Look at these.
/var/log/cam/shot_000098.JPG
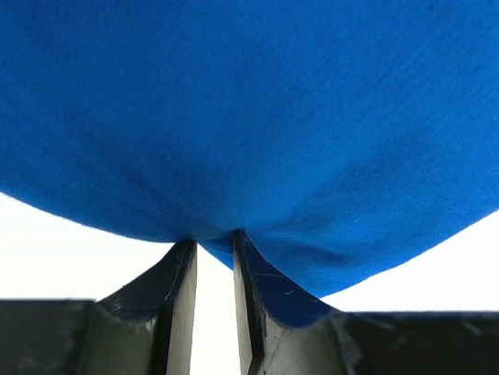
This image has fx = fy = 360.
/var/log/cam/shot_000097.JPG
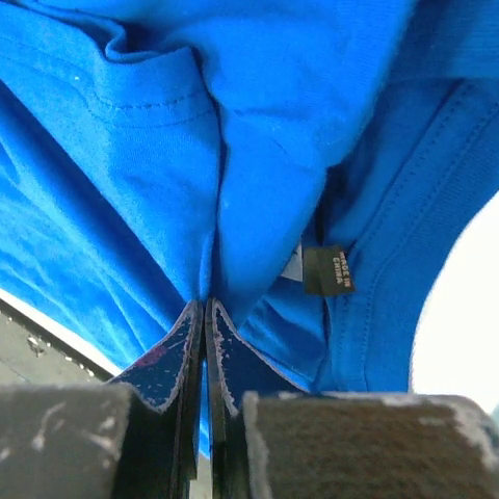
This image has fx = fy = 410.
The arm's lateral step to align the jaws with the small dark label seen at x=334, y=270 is 3.9 cm right.
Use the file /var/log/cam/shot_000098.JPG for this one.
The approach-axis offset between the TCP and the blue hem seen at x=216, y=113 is 0.6 cm.
